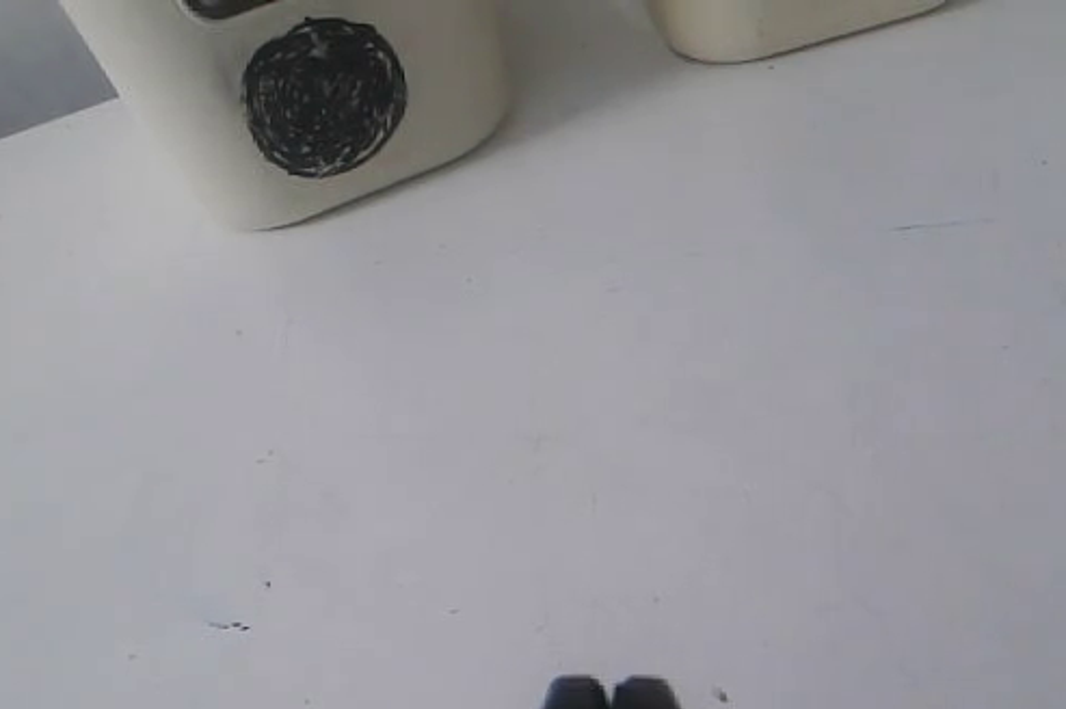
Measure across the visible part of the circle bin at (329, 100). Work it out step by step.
Actual size ≈ 15.5 cm
Edges: (135, 114), (502, 114)
Apparent size = 502 − 135 = 367 px
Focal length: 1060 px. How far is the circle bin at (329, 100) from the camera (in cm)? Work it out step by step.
Depth = focal length × actual size ÷ apparent size = 1060 × 15.5 ÷ 367 = 44.8 cm
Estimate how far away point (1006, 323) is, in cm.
33.8
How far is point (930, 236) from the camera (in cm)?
37.8
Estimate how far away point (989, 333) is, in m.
0.337
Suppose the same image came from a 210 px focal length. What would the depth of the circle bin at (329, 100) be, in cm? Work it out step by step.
Depth = focal length × actual size ÷ apparent size = 210 × 15.5 ÷ 367 = 8.9 cm
